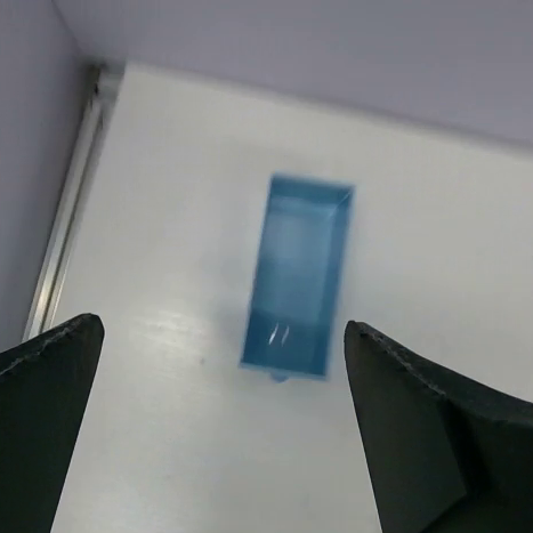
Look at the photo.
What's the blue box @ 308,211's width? 0.083 meters
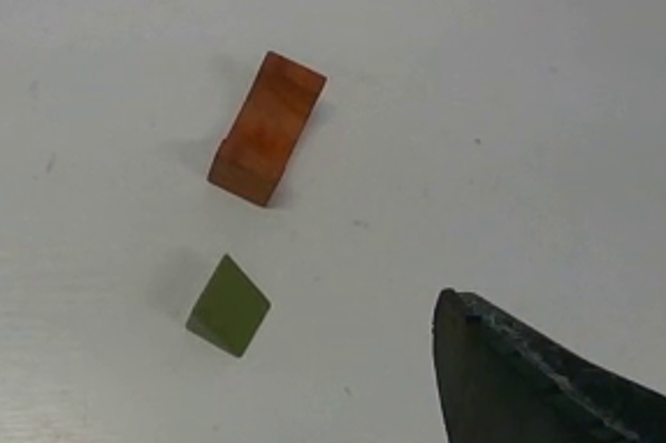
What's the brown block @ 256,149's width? 0.029 meters
